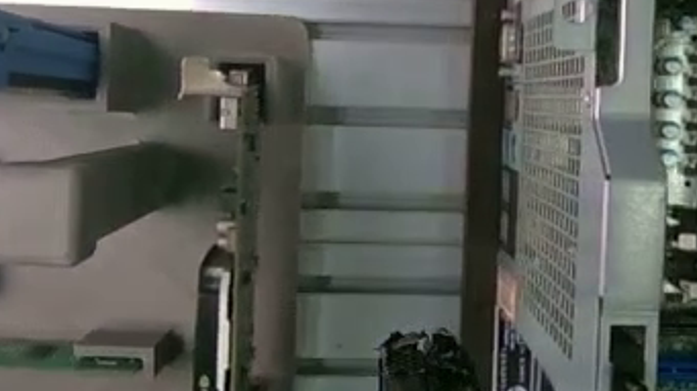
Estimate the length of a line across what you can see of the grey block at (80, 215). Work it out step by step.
Physical size ≈ 3.0 cm
Opposite edges: (72, 155), (87, 257)
Apparent size = √((87 − 72)² + (257 − 155)²) = 103 px
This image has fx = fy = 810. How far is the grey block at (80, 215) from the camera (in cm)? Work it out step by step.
Depth = focal length × physical size ÷ apparent size = 810 × 3.0 ÷ 103 = 23.6 cm
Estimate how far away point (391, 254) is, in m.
0.383
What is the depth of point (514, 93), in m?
0.343
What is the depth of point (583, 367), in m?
0.228
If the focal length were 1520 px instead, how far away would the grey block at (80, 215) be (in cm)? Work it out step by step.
Depth = focal length × physical size ÷ apparent size = 1520 × 3.0 ÷ 103 = 44.3 cm
